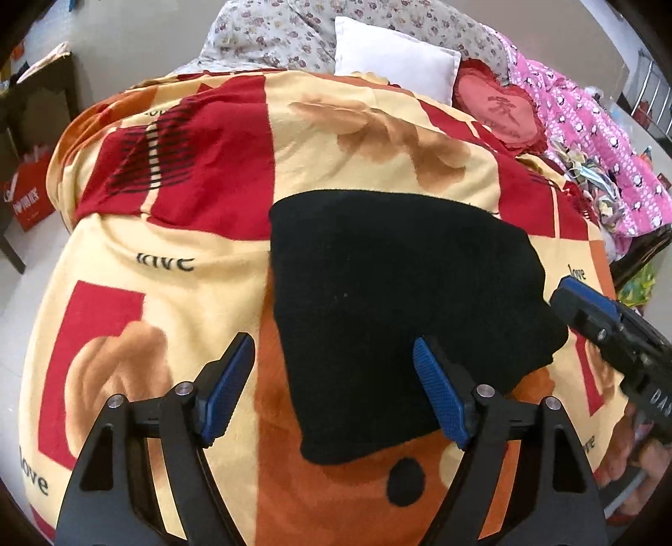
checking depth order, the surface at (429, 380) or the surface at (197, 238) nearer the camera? the surface at (429, 380)
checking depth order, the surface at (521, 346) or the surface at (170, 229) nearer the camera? the surface at (521, 346)
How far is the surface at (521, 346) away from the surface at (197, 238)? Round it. 10 inches
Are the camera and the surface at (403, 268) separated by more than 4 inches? yes
